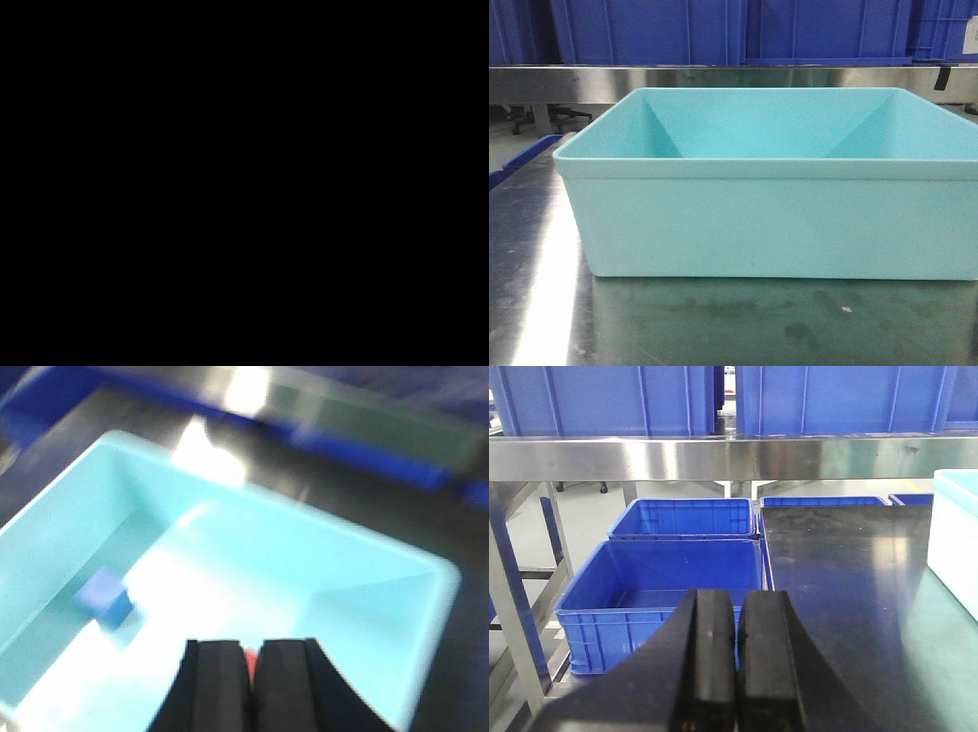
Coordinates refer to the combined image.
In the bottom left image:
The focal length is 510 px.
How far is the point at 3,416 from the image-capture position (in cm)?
98.7

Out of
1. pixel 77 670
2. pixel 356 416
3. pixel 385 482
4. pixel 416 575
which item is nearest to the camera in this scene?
pixel 416 575

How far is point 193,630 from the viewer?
0.448 metres

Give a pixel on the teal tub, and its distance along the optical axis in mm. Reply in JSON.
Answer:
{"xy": [34, 537], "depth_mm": 424}

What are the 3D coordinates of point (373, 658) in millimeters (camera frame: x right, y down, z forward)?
(109, 92, 432)

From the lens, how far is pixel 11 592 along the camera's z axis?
0.423m

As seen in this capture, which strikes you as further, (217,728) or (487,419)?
(487,419)

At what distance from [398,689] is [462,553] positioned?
0.227 metres

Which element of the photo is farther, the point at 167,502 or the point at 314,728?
the point at 167,502

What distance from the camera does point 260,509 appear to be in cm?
42.2

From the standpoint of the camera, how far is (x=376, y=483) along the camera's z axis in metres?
0.559

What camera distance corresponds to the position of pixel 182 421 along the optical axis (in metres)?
0.622

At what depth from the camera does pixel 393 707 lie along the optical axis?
328mm

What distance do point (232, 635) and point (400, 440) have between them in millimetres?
253

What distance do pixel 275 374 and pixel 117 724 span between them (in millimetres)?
357

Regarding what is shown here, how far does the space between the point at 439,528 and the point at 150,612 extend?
301 millimetres

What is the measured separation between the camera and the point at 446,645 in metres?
0.446

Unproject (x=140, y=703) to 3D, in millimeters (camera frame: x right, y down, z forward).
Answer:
(-82, 122, 409)
